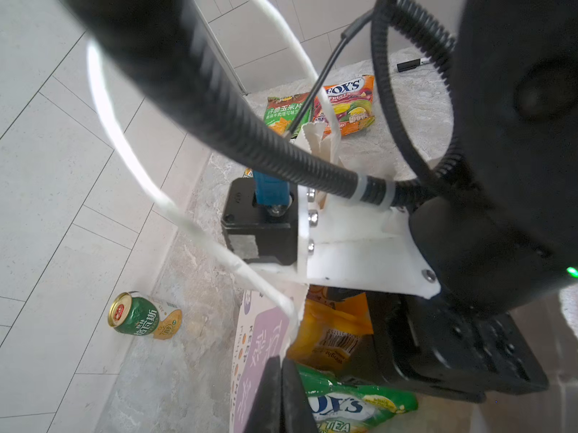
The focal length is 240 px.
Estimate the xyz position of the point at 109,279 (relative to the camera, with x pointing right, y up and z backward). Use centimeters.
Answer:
(-38.0, -12.4, -48.4)

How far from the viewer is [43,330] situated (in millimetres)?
391

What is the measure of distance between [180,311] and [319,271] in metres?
0.456

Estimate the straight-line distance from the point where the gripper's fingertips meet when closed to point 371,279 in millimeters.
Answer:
54

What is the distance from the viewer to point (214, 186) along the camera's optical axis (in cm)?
61.9

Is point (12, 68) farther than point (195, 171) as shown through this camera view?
No

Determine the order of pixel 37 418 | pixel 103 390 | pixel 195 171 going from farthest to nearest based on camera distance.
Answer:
pixel 195 171
pixel 103 390
pixel 37 418

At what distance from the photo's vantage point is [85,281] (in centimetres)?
44.8

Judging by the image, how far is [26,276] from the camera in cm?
37.6

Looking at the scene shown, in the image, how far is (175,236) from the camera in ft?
2.004

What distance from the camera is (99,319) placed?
46.7cm

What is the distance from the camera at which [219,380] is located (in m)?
0.380

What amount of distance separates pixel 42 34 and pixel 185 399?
629 mm

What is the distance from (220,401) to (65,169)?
471mm

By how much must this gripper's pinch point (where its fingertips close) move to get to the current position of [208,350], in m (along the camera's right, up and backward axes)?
(-0.139, -0.170, -0.323)

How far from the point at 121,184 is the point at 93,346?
12.41 inches

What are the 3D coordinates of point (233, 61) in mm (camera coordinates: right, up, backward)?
(-173, 442, -756)

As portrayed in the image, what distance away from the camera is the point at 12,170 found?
366 mm

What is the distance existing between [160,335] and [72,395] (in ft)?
0.682

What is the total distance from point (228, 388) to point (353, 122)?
508 mm

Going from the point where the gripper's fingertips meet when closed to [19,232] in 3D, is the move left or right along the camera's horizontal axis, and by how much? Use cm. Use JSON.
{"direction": "left", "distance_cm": 43.6}

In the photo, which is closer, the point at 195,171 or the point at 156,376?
the point at 156,376

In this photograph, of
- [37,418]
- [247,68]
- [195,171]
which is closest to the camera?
[37,418]

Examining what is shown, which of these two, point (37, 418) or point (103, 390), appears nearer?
point (37, 418)

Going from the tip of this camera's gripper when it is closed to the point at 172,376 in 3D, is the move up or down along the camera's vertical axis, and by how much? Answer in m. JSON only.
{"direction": "down", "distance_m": 0.220}

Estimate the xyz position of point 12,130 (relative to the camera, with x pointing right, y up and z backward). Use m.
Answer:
(-0.440, 0.128, -0.367)

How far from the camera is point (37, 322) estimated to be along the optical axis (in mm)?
386
